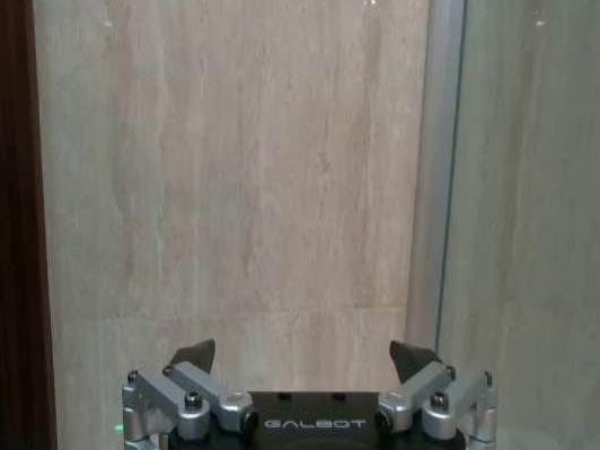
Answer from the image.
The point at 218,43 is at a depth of 18.1 inches.
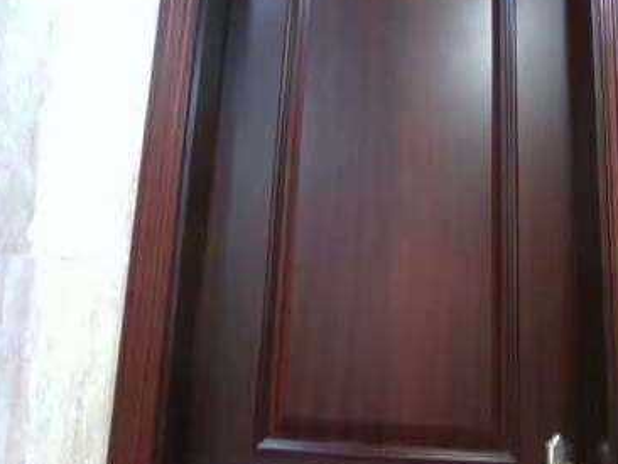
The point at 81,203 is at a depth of 37.8 inches.
